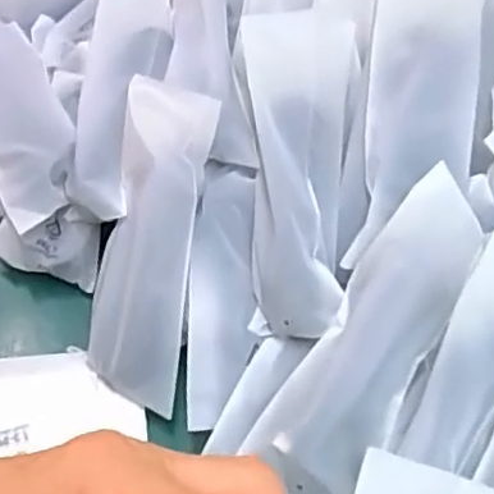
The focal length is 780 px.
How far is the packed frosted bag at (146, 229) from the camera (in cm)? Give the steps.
Opposite edges: (177, 87), (128, 398)
Real size ≈ 14.9 cm
Size in pixels = √((177 − 128)² + (398 − 87)²) = 315 px
Distance = focal length × real size / size in pixels = 780 × 14.9 / 315 = 36.9 cm
